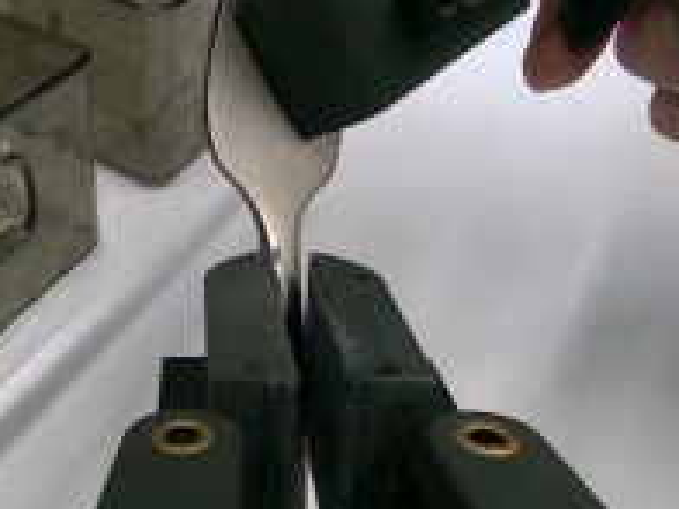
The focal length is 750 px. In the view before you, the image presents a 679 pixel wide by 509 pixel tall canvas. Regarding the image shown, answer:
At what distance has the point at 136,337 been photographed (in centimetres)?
23.8

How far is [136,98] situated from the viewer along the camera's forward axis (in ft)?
0.870

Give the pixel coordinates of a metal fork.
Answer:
(265, 150)

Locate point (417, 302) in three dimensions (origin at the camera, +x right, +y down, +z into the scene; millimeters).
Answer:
(26, 17, 270)

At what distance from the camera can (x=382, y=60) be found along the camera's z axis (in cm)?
10.7

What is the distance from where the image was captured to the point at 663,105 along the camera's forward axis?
0.190 metres

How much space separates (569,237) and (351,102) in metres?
0.220

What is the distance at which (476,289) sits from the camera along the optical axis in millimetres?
279

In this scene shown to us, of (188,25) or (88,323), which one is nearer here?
(88,323)

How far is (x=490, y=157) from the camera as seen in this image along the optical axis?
33.8 cm

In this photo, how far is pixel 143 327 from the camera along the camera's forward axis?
241 mm

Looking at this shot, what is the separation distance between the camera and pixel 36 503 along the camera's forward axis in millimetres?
193

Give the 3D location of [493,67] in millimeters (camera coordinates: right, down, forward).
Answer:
(75, -93, 391)

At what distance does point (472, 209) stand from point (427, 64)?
20.5cm

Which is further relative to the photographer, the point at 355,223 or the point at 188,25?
the point at 355,223

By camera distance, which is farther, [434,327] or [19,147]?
[434,327]

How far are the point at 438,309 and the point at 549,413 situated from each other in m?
0.049

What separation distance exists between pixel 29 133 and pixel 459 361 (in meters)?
0.152
